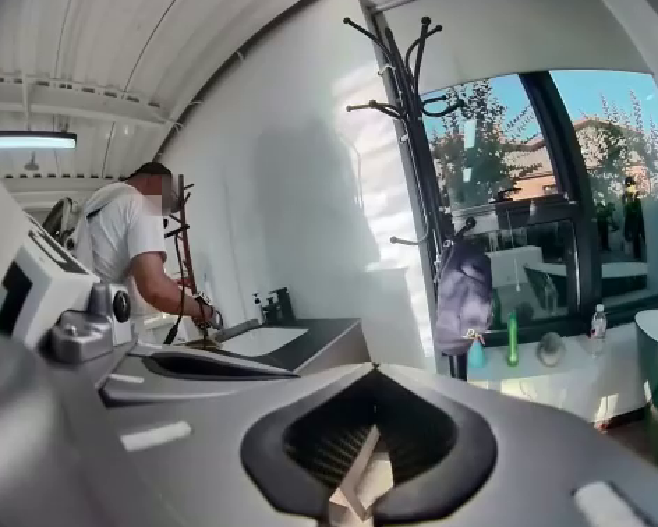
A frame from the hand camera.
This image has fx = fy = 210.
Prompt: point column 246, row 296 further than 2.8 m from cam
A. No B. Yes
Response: A

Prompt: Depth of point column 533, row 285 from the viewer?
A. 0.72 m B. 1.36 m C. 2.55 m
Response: A

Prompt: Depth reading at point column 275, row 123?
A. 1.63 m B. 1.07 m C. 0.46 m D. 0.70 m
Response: B

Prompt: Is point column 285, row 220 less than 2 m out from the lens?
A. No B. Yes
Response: B

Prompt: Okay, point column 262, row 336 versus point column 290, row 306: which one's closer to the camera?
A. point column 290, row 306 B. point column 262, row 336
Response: B

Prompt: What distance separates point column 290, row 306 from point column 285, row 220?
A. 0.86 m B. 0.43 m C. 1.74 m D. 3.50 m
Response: B

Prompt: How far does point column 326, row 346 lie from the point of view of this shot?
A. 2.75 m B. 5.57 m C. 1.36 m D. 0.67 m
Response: D

